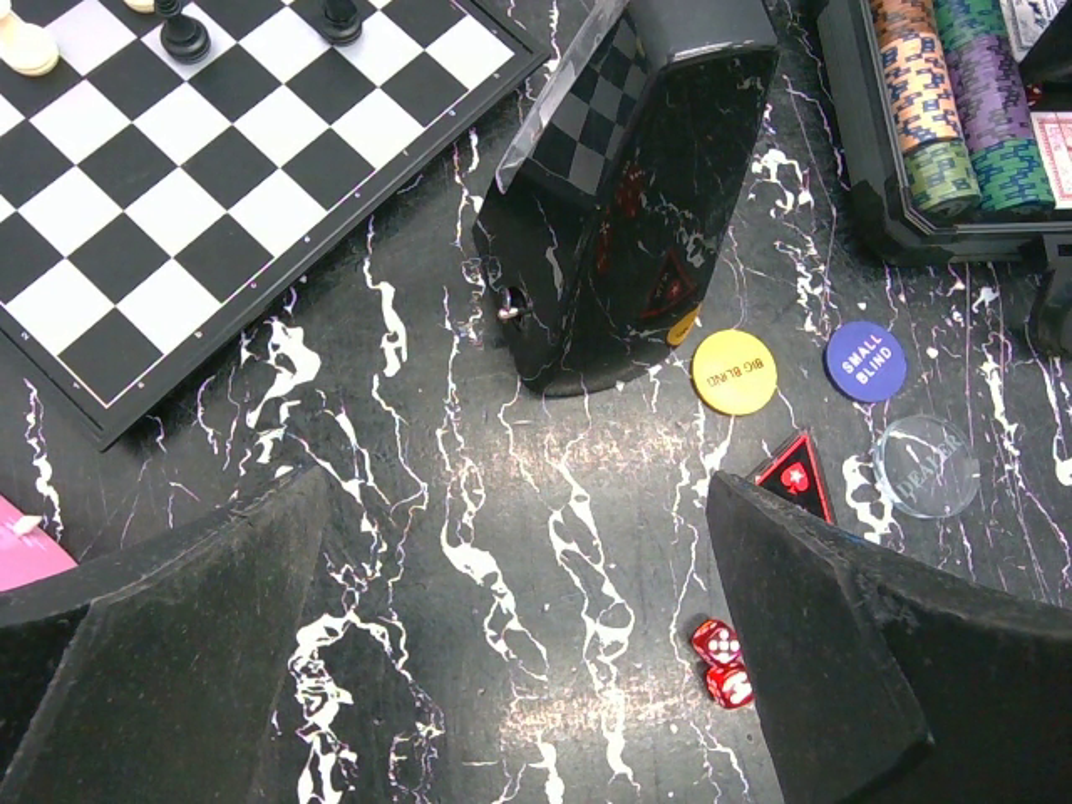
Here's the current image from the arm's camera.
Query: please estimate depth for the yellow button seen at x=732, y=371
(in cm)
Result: It's 36.2 cm away.
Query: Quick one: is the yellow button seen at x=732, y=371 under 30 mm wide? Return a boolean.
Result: false
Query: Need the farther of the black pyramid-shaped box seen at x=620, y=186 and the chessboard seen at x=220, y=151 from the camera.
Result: Farther: the chessboard
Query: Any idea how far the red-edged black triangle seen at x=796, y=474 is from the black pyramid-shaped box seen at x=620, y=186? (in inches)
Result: Around 8.3 in, point to point.
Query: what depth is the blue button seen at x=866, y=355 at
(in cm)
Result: Its depth is about 37.2 cm.
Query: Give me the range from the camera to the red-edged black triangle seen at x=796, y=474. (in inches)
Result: It's about 13.7 in away.
